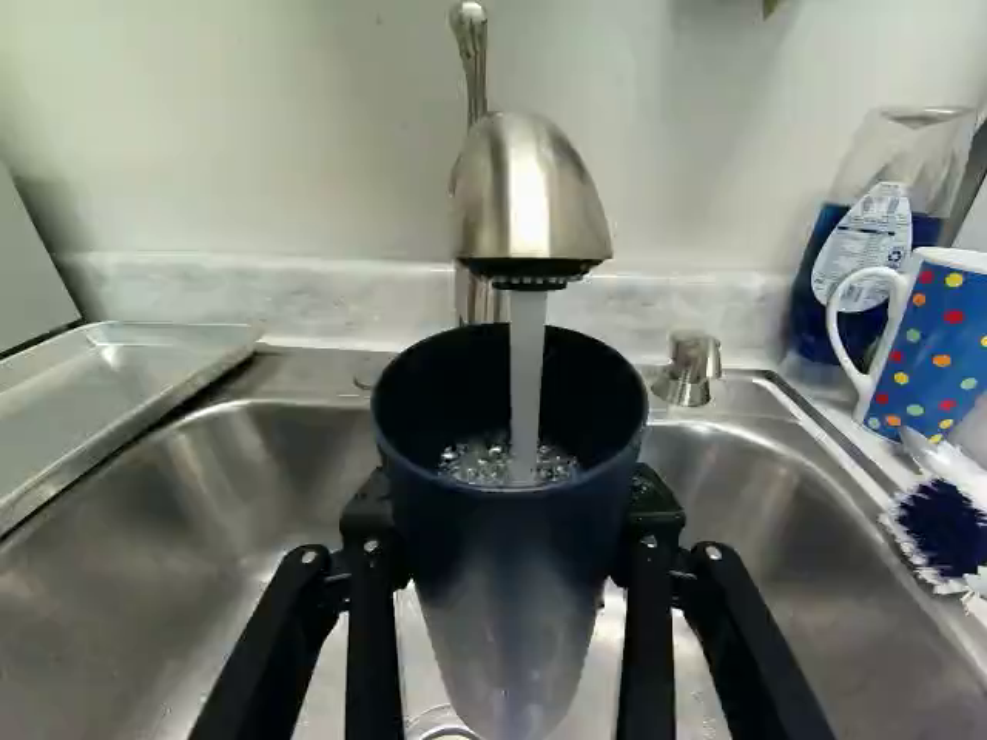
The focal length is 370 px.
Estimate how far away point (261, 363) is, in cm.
40.0
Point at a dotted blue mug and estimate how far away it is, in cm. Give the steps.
Pixel: (922, 381)
Edges: (906, 261), (906, 424)
Apparent size = 424 - 261 = 163 px
Real size ≈ 12.6 cm
Depth = focal length × real size / apparent size = 370 × 12.6 / 163 = 28.6 cm
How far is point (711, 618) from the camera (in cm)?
10.9
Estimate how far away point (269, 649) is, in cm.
9.1
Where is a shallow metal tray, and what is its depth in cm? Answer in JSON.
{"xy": [84, 392], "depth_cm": 35.2}
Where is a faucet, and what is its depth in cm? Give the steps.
Pixel: (694, 350)
Edges: (677, 404), (703, 333)
Apparent size = √((703 - 677)² + (404 - 333)²) = 76 px
Real size ≈ 6.7 cm
Depth = focal length × real size / apparent size = 370 × 6.7 / 76 = 32.6 cm
